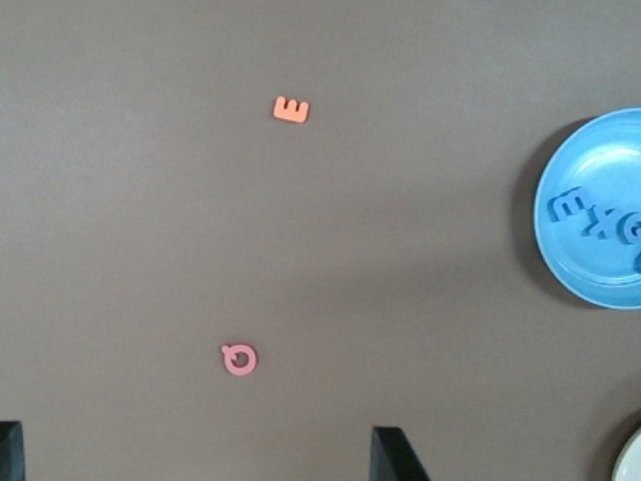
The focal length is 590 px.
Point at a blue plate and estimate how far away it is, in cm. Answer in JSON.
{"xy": [629, 190], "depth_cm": 59.3}
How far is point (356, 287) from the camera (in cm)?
61.1
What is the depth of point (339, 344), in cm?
61.7
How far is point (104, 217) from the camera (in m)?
0.603
